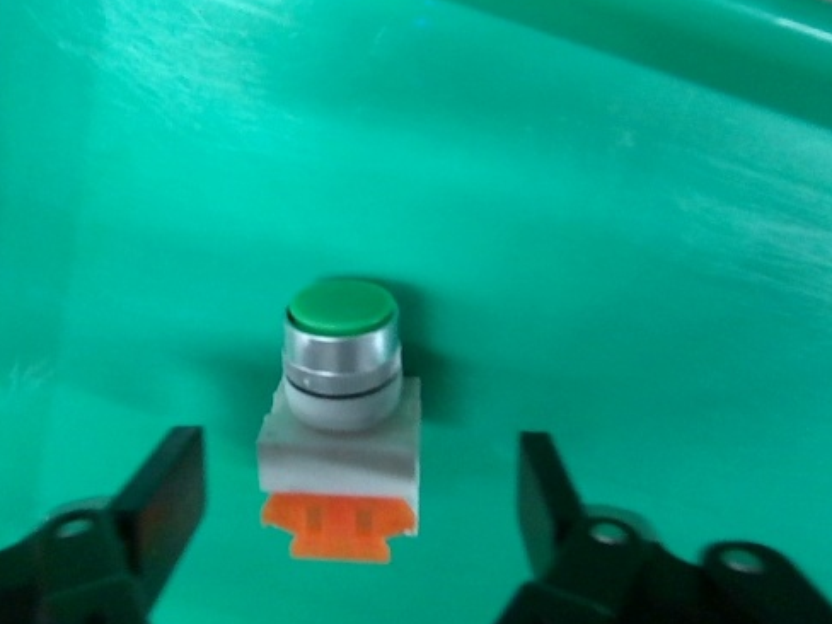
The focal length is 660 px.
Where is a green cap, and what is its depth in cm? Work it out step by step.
Pixel: (331, 307)
Opposite edges: (288, 307), (396, 307)
Size in the image = 396 - 288 = 108 px
Actual size ≈ 2.5 cm
Depth = focal length * actual size / size in the image = 660 * 2.5 / 108 = 15.3 cm
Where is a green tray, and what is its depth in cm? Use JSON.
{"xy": [186, 65], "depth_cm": 14.9}
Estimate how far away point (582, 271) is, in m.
0.16
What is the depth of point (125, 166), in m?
0.16
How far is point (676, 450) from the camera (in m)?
0.18
